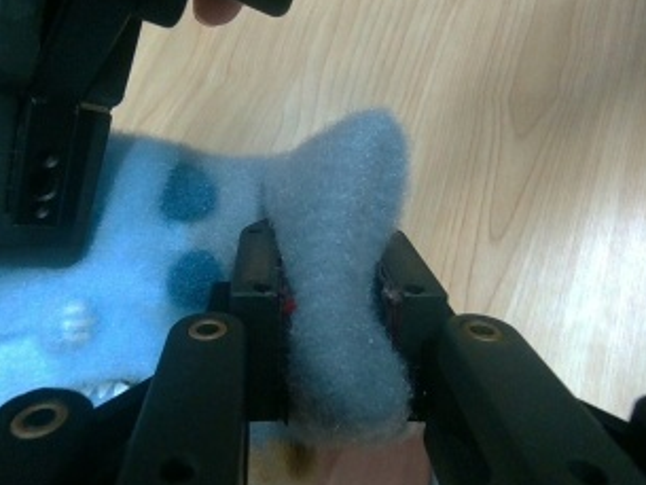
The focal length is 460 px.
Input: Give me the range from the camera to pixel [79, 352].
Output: 9.0 cm
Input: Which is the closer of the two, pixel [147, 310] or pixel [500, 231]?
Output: Pixel [147, 310]
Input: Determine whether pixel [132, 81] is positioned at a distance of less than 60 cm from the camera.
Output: Yes
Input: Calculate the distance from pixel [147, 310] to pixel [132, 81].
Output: 26.6 cm
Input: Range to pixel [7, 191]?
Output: 8.6 cm
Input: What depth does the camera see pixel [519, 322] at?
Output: 21.1 cm
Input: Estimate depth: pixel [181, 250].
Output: 10.0 cm
